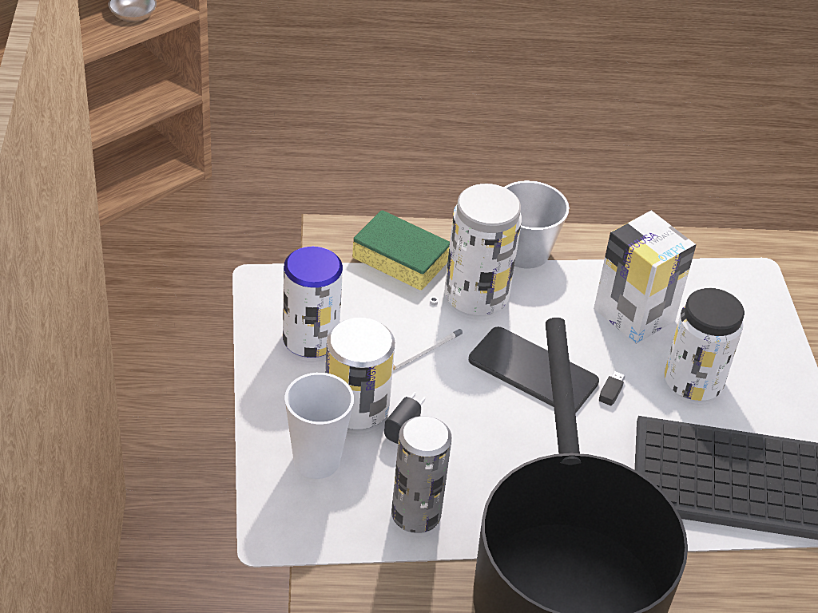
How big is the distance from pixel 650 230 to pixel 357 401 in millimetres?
406

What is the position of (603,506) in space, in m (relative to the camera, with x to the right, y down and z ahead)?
(0.202, 0.208, 1.583)

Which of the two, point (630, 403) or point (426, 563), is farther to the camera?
point (630, 403)

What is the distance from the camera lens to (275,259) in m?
2.76

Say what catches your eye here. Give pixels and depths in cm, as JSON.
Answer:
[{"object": "can", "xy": [363, 367], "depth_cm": 161.9}, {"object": "cup", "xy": [315, 437], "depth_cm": 158.1}]

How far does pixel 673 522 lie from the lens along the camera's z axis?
1.50m

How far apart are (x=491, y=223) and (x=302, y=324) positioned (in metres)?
0.24

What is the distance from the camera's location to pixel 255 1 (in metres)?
3.34

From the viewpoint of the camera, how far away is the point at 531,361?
1776mm

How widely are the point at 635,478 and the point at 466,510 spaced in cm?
19.5

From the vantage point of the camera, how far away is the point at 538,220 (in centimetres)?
192.5

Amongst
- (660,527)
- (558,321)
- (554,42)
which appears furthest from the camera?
(554,42)

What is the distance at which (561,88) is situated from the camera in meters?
3.19

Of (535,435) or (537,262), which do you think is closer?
(535,435)

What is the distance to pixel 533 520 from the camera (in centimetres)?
160.1

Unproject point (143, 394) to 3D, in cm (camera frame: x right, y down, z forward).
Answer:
(-43.7, 14.5, 250.9)

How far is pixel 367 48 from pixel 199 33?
639mm

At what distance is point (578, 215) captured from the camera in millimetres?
2906
